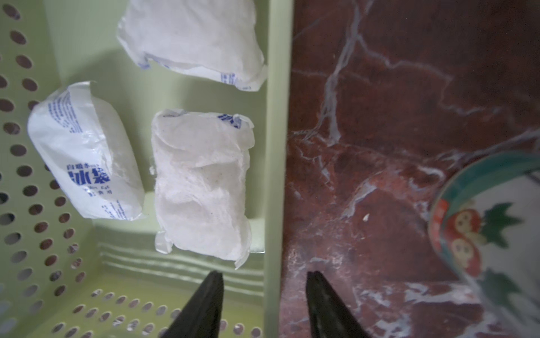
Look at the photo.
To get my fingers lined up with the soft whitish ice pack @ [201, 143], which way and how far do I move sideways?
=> 3.7cm left
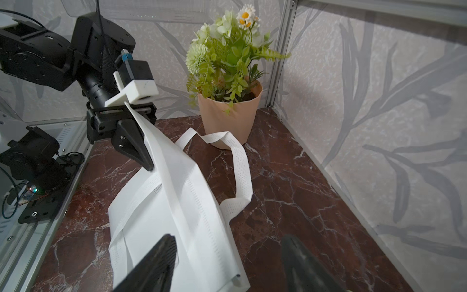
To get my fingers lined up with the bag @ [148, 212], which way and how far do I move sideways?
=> 12.4cm left
